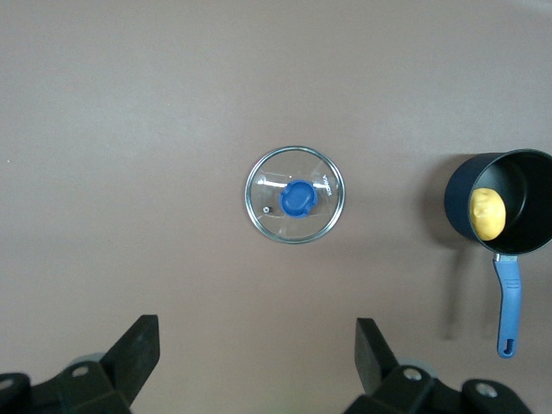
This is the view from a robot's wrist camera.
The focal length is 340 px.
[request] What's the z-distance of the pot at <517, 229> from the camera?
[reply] Somewhere near 58.1 cm.
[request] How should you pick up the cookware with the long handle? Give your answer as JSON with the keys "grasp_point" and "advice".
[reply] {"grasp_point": "handle", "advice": "Grip the handle firmly and keep the cookware level so that nothing inside falls out."}
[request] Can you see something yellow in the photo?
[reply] Yes, there is a smooth yellow object in view.
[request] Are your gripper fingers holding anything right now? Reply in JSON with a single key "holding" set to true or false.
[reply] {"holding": false}
